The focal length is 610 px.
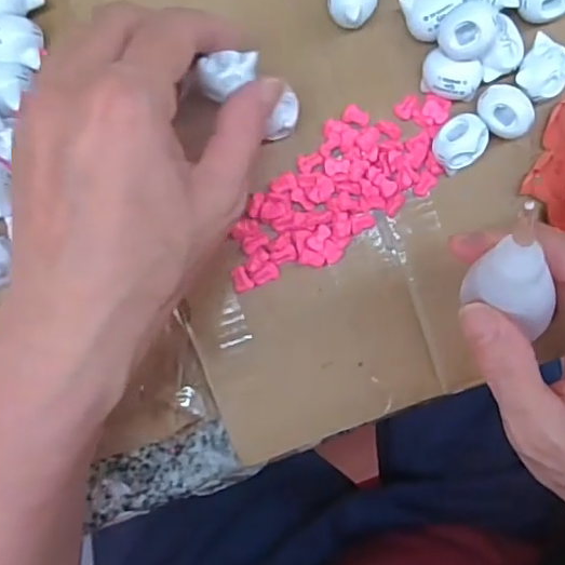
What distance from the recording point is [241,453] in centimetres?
29.5

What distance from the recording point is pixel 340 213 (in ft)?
0.89

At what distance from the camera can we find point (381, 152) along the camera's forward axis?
27.1cm

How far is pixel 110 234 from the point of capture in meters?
0.21

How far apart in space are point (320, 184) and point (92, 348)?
11.7 cm

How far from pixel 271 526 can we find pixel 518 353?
28.4cm

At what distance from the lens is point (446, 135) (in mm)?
256

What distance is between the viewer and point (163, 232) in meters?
0.21

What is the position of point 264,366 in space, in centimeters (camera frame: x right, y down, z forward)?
(-0.5, 3.9, 29.4)

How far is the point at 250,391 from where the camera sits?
0.964 feet

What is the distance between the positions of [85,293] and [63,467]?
0.06 m

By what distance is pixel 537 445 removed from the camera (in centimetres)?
20.9

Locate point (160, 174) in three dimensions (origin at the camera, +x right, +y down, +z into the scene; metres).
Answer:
(-0.036, -0.035, 0.211)

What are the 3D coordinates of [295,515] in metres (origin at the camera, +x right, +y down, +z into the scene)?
(0.015, 0.164, 0.440)

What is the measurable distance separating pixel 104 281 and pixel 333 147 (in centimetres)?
11.8

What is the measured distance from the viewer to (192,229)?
219 millimetres

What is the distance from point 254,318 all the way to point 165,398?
53 mm
